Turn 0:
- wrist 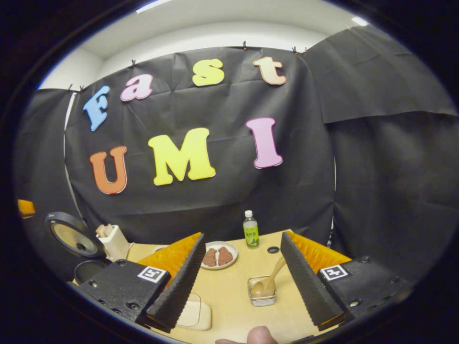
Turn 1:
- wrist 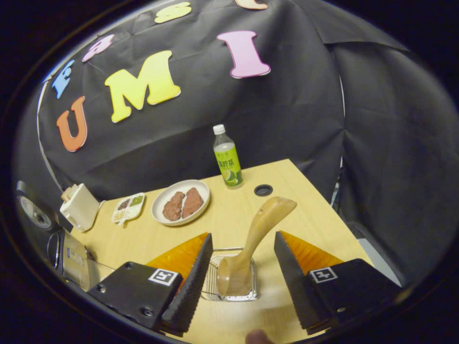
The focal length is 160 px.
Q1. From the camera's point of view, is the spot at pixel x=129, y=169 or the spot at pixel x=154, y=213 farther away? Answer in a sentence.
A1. The spot at pixel x=129, y=169 is deeper.

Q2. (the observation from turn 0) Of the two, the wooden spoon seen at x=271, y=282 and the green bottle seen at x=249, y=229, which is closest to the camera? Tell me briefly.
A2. Looks like the wooden spoon.

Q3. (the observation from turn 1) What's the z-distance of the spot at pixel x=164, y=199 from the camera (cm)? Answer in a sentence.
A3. It's about 49.2 centimeters away.

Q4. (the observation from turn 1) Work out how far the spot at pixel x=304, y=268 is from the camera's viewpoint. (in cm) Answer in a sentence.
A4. The spot at pixel x=304, y=268 sits about 7.1 centimeters away.

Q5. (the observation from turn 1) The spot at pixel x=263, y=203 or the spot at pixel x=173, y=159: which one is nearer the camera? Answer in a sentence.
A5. The spot at pixel x=263, y=203 is the nearer one.

